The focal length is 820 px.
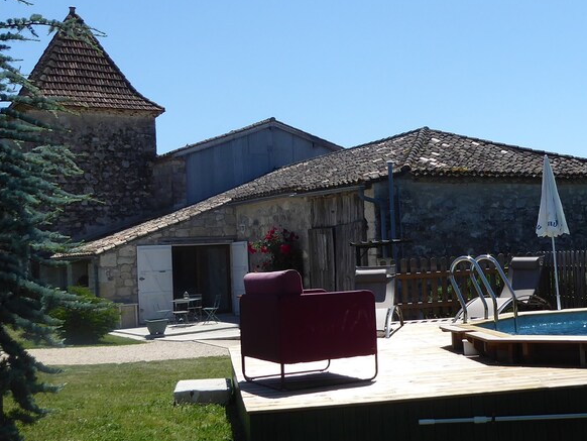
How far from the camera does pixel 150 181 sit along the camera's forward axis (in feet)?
94.3

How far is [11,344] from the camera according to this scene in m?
4.60

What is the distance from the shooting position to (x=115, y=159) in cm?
2819

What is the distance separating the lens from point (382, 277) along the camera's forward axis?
11.9 m

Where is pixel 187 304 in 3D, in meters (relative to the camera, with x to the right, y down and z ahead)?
(-2.96, 2.37, 23.64)

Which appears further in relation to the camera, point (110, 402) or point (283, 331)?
point (110, 402)

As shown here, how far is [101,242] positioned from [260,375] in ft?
52.2

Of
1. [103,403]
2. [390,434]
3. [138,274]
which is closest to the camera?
[390,434]

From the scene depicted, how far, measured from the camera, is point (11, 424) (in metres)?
4.63

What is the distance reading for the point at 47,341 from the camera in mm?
4636

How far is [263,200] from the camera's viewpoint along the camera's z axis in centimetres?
2182

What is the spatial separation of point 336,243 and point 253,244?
3.54 meters

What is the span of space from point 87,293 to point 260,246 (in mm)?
4267

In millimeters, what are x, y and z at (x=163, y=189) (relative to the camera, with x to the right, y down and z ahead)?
(-4320, -1045, 28408)

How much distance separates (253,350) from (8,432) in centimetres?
275

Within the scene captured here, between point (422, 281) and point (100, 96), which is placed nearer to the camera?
point (422, 281)

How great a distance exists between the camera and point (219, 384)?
8.73m

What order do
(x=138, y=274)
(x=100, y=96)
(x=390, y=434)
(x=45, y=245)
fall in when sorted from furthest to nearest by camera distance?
(x=100, y=96), (x=138, y=274), (x=390, y=434), (x=45, y=245)

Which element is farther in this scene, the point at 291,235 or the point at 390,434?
the point at 291,235

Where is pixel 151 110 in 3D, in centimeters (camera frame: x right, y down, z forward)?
(-472, -370, 2849)

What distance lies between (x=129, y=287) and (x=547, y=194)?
12693 millimetres

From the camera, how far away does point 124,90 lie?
94.8 ft

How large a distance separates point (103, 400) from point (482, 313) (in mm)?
5700
